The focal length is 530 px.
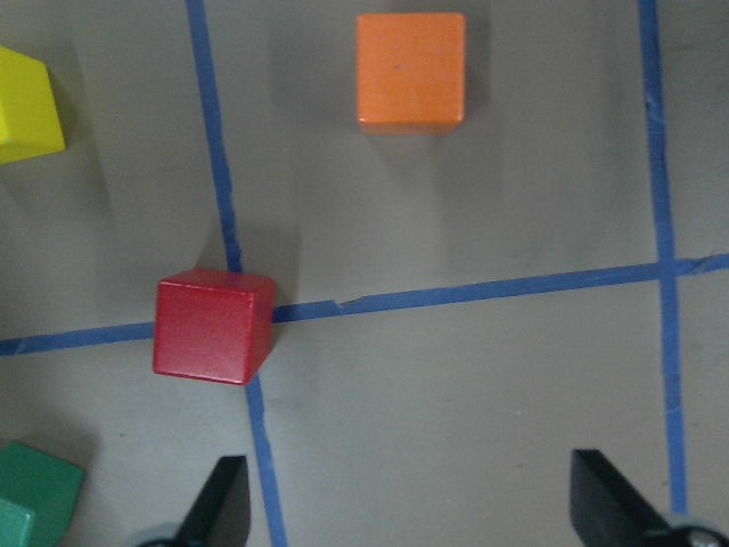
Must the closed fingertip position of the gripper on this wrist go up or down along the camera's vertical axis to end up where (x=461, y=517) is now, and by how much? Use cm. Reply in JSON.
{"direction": "down", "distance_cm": 9.2}

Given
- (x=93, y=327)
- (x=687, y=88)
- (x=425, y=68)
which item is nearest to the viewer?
(x=425, y=68)

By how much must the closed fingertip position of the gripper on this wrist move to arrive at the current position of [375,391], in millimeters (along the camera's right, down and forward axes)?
(-7, 12, 155)

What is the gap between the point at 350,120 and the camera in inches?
11.55

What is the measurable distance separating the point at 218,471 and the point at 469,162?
0.217 m

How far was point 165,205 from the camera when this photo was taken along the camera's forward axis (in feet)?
0.995

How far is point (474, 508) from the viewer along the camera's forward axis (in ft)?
1.060

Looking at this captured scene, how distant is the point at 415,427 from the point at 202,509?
0.705 ft

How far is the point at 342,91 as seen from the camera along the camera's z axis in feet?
0.955

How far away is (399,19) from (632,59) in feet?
0.446

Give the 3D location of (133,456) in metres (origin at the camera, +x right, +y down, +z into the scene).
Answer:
(-0.143, 0.113, 0.326)

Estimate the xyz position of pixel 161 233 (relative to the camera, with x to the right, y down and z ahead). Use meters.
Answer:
(-0.119, -0.023, 0.306)

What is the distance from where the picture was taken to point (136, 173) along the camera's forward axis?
0.301m

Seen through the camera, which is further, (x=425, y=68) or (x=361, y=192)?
(x=361, y=192)

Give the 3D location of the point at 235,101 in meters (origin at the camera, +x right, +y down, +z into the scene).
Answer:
(-0.073, -0.095, 0.294)

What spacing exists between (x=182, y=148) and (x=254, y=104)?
4.8 centimetres

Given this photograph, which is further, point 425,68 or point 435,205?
point 435,205

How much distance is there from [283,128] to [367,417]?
0.574ft

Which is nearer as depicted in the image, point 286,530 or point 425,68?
point 425,68

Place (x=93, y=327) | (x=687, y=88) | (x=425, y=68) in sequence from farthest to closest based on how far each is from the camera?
1. (x=93, y=327)
2. (x=687, y=88)
3. (x=425, y=68)

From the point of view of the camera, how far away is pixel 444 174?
0.296 meters

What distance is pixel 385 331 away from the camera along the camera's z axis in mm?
309

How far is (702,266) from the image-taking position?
0.298 metres

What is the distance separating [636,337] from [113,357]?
0.308 metres

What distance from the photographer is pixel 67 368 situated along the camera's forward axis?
1.047 ft

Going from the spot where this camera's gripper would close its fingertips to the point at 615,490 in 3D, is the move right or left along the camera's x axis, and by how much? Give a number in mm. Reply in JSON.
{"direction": "right", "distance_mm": 45}

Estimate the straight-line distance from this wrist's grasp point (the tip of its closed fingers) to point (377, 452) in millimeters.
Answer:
168
